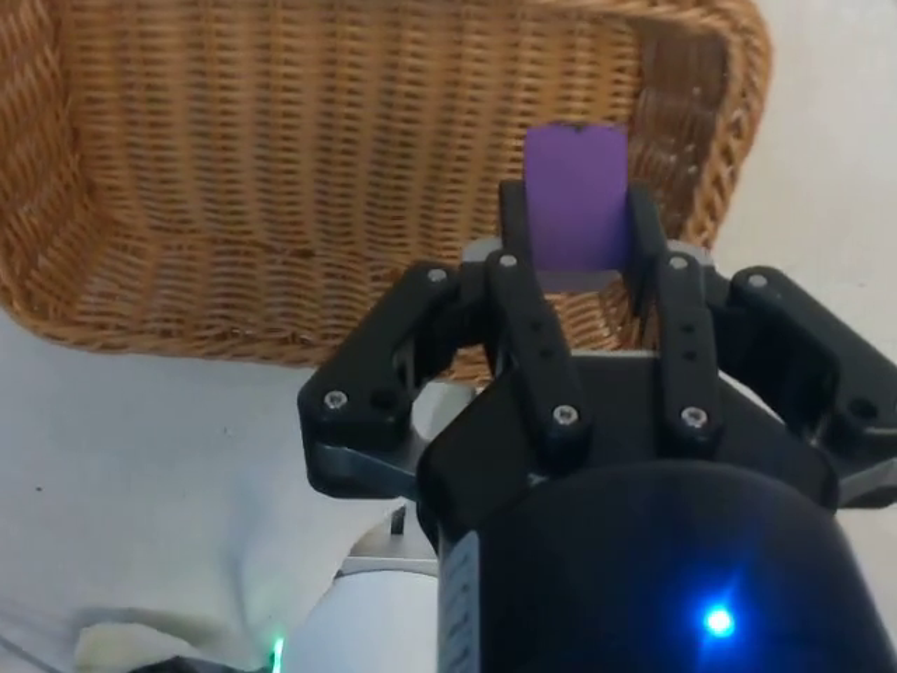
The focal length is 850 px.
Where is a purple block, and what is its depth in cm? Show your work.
Position in the image: (575, 167)
Endpoints: (527, 200), (625, 200)
Size in the image = 625 - 527 = 98 px
Real size ~ 2.5 cm
Distance from the camera = focal length * real size / size in the image = 850 * 2.5 / 98 = 21.7 cm
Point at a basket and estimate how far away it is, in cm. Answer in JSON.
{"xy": [229, 168], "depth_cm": 37.4}
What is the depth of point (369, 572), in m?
0.554
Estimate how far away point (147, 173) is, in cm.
37.3
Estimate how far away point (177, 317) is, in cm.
38.5
